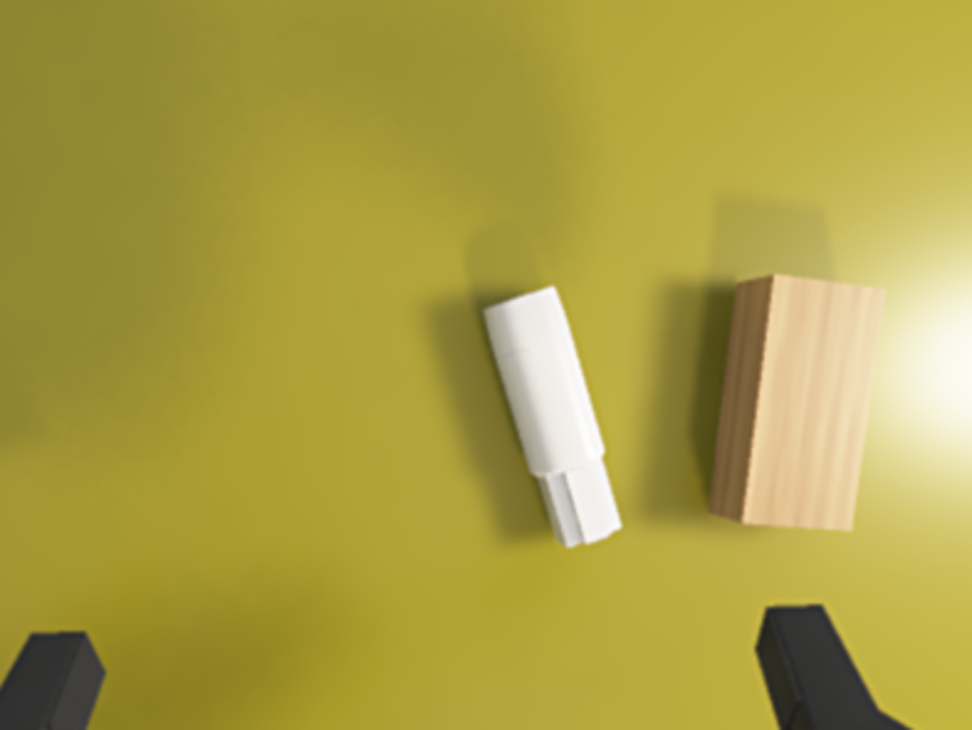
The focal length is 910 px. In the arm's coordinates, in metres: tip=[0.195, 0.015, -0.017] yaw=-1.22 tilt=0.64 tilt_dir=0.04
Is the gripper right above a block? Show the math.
Block: pixel (795, 402)
Spot straight below the gripper: (390, 580)
Offset right in the image: about 0.080 m
Offset up in the image: about 0.032 m
Image right, in the arm's axes = (cos(yaw), sin(yaw)) = (cos(-1.22), sin(-1.22)) = (0.344, -0.939)
Image up, in the arm's axes = (-sin(yaw), cos(yaw)) = (0.939, 0.344)
Move = offset right * image right + offset up * image up = 0.080 * (0.344, -0.939) + 0.032 * (0.939, 0.344) = (0.058, -0.064) m
Target = tip + move = (0.195, 0.015) + (0.058, -0.064) = (0.253, -0.049) m
Distance to move = sqrt(0.058^2 + (-0.064)^2) = 0.086 m
Lined up (within 0.02 m)? 0.086 >= 0.02, so no
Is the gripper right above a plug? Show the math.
Plug: pixel (552, 414)
Spot straight below the gripper: (390, 580)
Offset right in the image: about 0.031 m
Offset up in the image: about 0.032 m
Image right, in the arm's axes = (cos(yaw), sin(yaw)) = (cos(-1.22), sin(-1.22)) = (0.344, -0.939)
Image up, in the arm's axes = (-sin(yaw), cos(yaw)) = (0.939, 0.344)
Move = offset right * image right + offset up * image up = 0.031 * (0.344, -0.939) + 0.032 * (0.939, 0.344) = (0.041, -0.018) m
Target = tip + move = (0.195, 0.015) + (0.041, -0.018) = (0.236, -0.003) m
Distance to move = sqrt(0.041^2 + (-0.018)^2) = 0.045 m
Lined up (within 0.02 m)? 0.045 >= 0.02, so no
